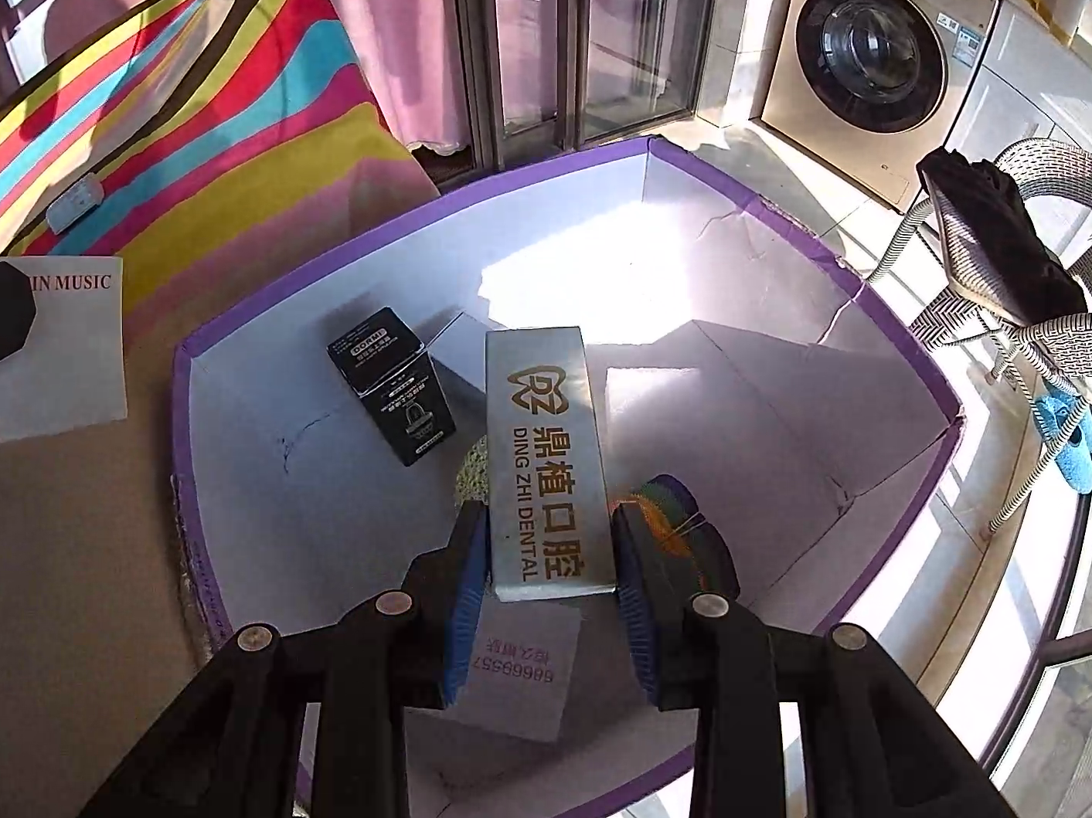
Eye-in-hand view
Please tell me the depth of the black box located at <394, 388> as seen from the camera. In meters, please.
0.216 m.
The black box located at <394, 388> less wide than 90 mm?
Yep.
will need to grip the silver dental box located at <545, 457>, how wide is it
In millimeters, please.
29 mm.
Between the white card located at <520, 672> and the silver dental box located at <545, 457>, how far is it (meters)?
0.126 m.
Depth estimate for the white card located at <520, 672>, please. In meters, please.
0.184 m.
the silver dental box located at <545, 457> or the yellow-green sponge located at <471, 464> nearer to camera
The silver dental box.
